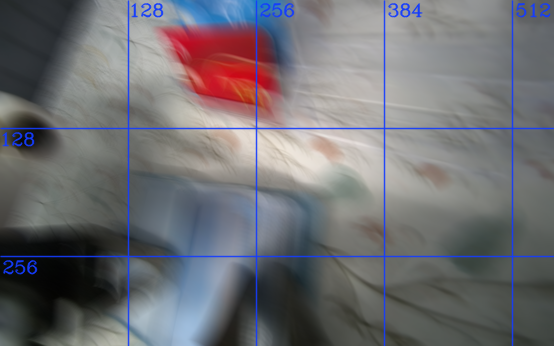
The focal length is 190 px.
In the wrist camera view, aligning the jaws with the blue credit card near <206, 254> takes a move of 3.1 centimeters left and 0.1 centimeters up.
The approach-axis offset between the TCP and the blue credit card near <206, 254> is 1.3 centimeters.
